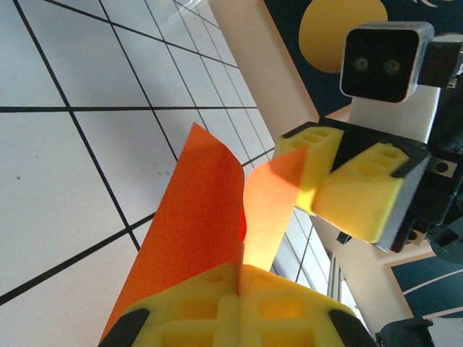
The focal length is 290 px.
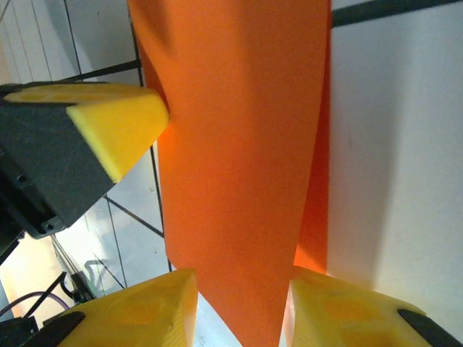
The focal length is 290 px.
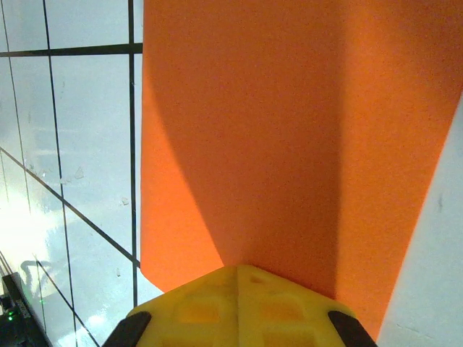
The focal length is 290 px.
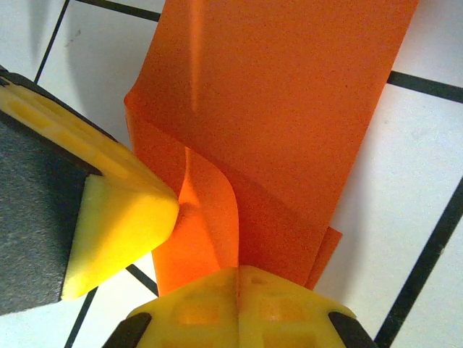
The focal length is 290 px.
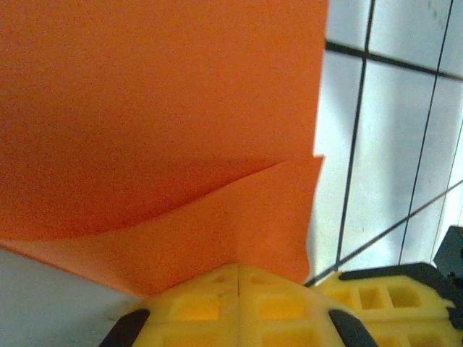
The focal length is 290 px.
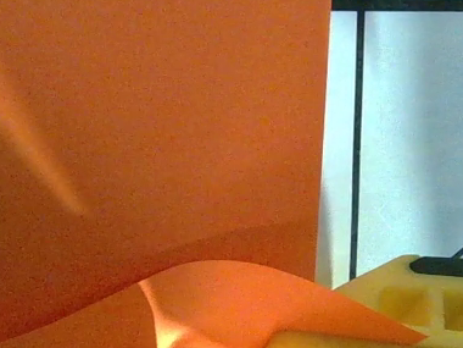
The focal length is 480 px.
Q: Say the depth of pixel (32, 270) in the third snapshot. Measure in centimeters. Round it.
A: 32 cm
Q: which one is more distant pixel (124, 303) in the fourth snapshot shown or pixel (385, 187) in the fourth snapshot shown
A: pixel (124, 303) in the fourth snapshot shown
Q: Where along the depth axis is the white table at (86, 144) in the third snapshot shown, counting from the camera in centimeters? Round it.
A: 16 cm
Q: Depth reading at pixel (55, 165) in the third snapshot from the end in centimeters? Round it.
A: 6 cm
